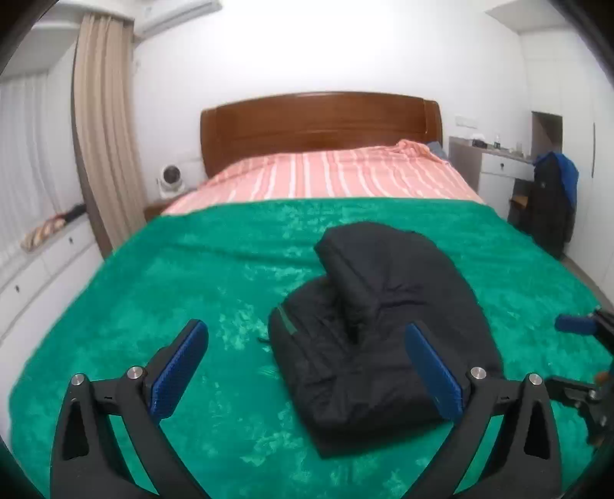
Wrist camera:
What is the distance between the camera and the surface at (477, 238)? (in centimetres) 57.9
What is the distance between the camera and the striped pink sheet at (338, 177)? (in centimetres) 114.5
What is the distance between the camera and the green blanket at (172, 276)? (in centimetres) 49.0
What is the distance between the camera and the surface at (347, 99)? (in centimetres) 128.7
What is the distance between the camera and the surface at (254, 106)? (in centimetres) 131.8
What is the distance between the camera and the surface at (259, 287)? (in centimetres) 46.1
